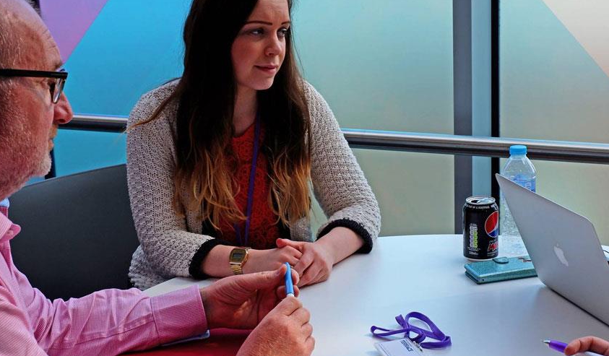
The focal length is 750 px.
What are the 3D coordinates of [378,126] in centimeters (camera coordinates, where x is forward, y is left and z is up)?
(442, -44, 30)

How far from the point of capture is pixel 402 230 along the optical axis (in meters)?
4.53

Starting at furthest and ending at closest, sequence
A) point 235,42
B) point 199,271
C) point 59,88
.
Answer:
point 235,42 > point 199,271 > point 59,88

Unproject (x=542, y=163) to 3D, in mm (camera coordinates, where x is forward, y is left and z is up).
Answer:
(3858, -1248, 76)

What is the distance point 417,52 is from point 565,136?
0.93m

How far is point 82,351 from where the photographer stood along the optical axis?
52.8 inches

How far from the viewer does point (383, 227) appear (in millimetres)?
4531

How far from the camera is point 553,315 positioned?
144 cm

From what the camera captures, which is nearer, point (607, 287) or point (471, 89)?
point (607, 287)

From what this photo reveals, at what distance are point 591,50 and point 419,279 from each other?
248cm

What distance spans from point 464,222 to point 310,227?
1.76 ft

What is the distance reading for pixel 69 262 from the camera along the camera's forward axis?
2065mm

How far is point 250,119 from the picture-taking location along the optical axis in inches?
86.0

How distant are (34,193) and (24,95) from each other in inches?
38.2

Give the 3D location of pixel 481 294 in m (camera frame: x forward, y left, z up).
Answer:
(1.57, -0.38, -0.25)

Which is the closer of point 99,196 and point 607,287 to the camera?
point 607,287

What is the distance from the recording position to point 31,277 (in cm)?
198

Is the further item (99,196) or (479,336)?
(99,196)

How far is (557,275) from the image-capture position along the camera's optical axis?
1.50 metres

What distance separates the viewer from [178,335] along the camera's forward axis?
4.59 ft

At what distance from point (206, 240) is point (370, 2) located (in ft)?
8.81

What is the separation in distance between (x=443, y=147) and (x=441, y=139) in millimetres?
33

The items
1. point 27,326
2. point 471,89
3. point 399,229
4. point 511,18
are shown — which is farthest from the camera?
point 399,229
